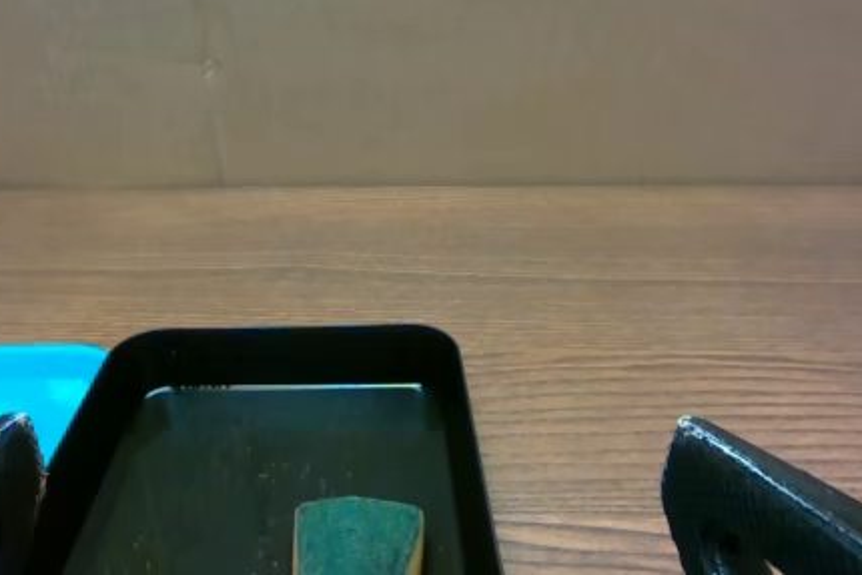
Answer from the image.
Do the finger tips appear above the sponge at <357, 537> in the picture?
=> yes
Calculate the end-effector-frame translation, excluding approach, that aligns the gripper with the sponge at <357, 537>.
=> 3 mm right and 154 mm down
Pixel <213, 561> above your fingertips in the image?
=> no
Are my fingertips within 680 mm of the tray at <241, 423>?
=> yes
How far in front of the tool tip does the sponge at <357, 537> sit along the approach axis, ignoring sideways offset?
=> 109 mm
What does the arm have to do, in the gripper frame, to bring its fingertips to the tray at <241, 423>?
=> 60 mm left, 180 mm down and 201 mm forward
